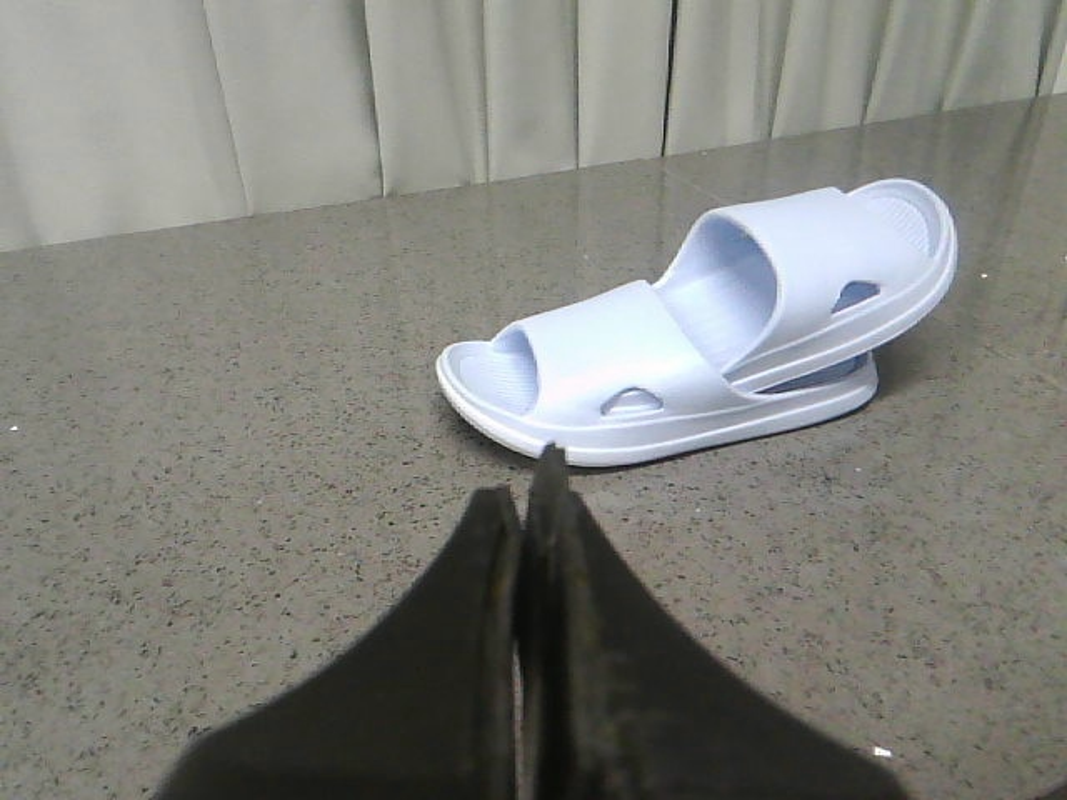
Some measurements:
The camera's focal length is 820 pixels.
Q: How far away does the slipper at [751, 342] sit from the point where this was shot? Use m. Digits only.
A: 0.386
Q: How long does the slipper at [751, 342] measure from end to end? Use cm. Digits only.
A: 26.0
